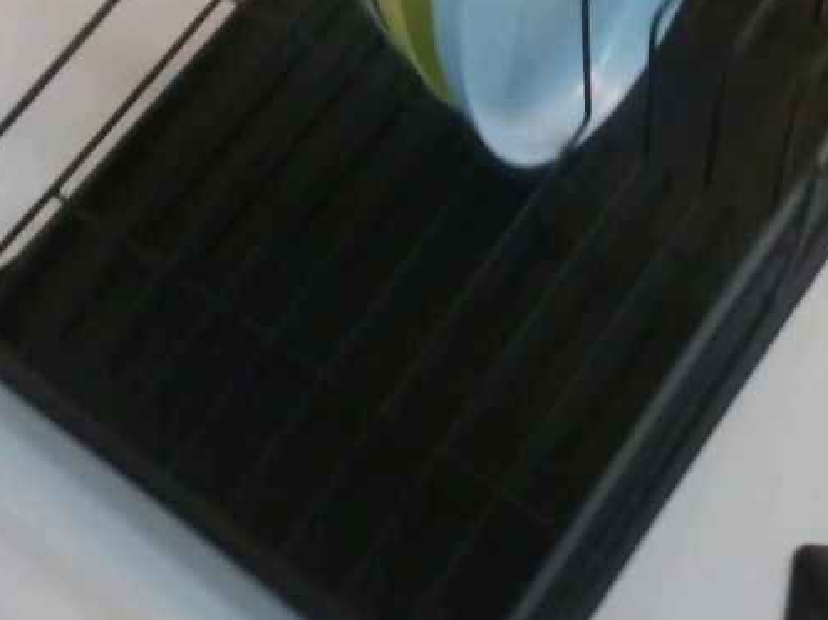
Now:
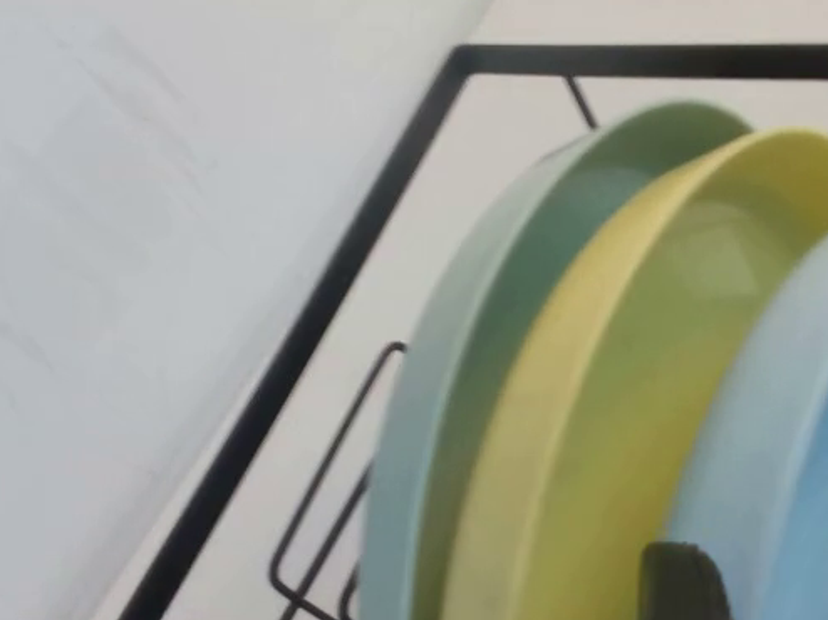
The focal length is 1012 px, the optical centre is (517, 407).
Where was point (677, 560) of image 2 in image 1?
on the gripper
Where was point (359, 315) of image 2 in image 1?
out of view
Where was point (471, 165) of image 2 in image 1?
out of view
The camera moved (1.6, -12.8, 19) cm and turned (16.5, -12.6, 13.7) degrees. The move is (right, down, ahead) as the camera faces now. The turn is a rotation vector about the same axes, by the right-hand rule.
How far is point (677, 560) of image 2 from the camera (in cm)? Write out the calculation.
Same point in image 1: it moves with the camera, so can't triangulate
Estimated depth ≈ 10.6 cm
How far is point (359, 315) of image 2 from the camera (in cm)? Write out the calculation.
Same point in image 1: out of view, so can't triangulate
Estimated depth ≈ 51.5 cm
